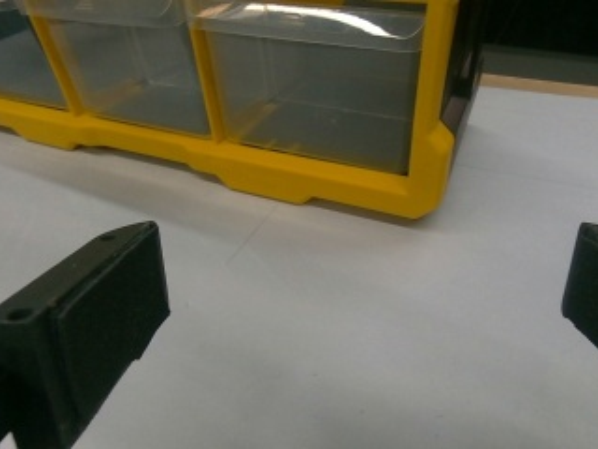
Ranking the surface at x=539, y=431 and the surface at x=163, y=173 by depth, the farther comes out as the surface at x=163, y=173.
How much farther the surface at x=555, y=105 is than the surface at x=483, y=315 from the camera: 0.152 m.
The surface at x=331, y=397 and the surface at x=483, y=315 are 0.077 m apart.
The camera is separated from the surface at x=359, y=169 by 0.220 m.
